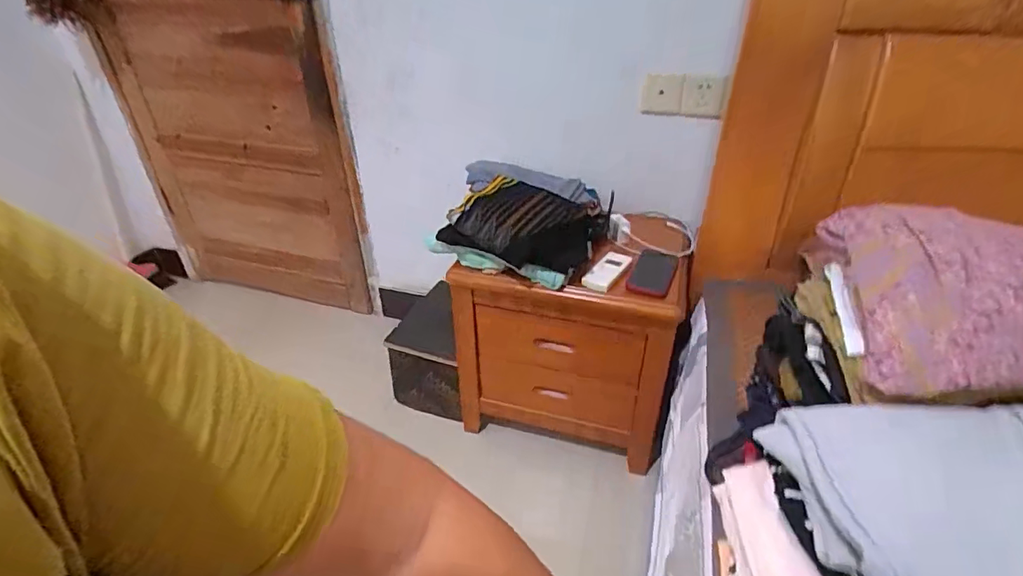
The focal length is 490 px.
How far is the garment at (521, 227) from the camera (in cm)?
100.8
